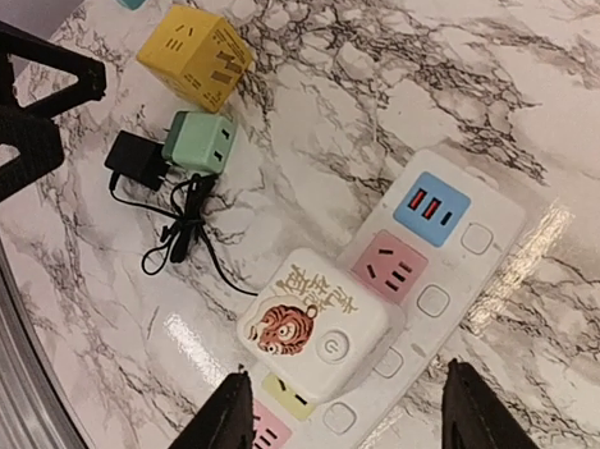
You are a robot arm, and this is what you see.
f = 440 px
the power strip at column 481, row 241 lateral displacement from the jaws: Right by 8 cm
forward reach from fingertips to the power strip at column 481, row 241: 13 cm
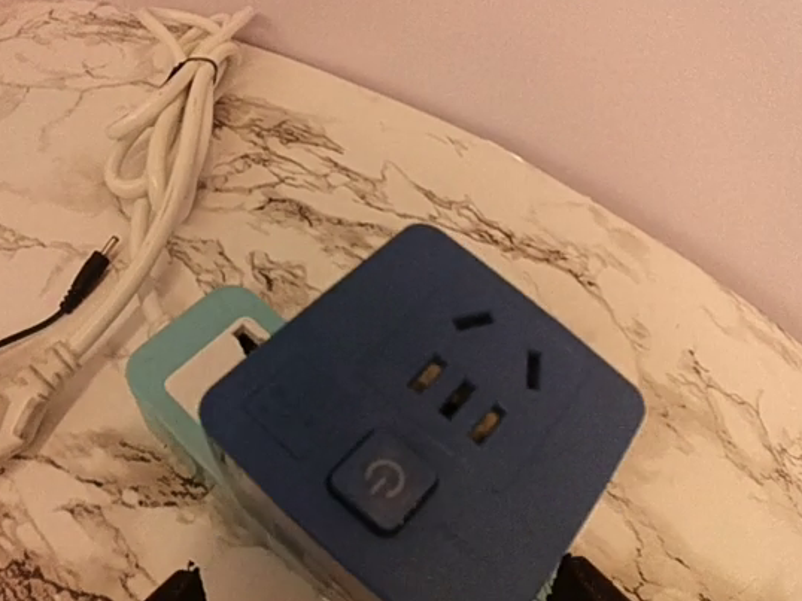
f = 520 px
the teal power strip at column 187, row 381 lateral displacement from the jaws: Left by 5 cm
forward reach from fingertips to the teal power strip at column 187, row 381: 6 cm
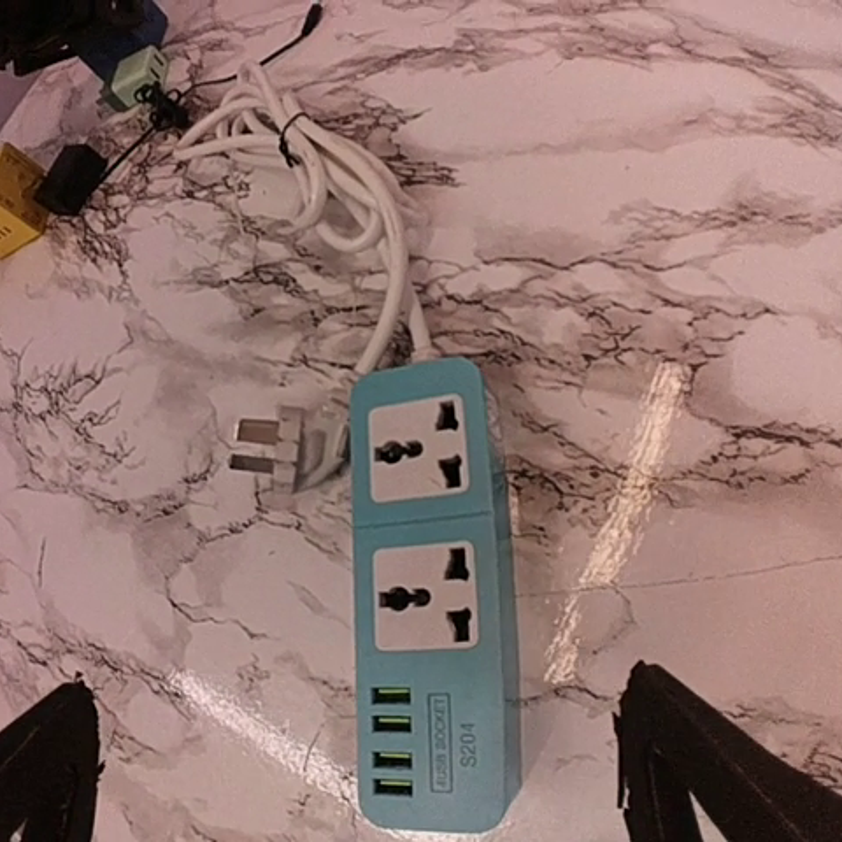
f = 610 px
the teal power strip at column 432, row 579 lateral displacement from the jaws: Right by 3 cm
forward reach from fingertips to the teal power strip at column 432, row 579: 8 cm
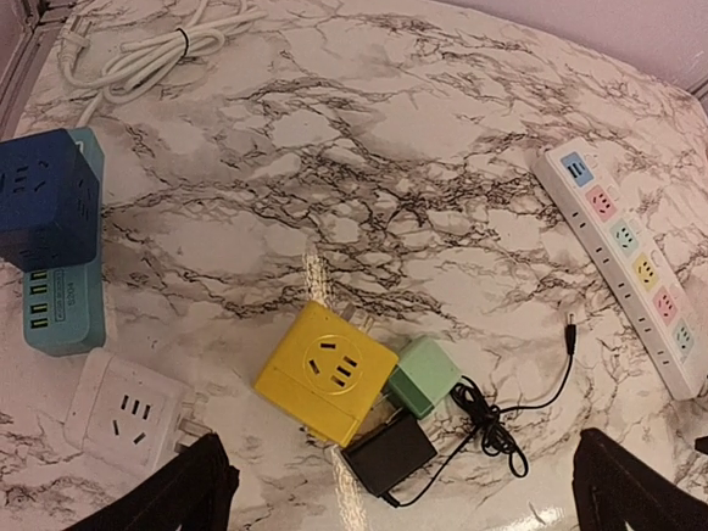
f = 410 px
the cube at column 327, row 373 lateral displacement from the jaws: Left by 4 cm
forward reach from fingertips to the cube at column 327, row 373: 10 cm
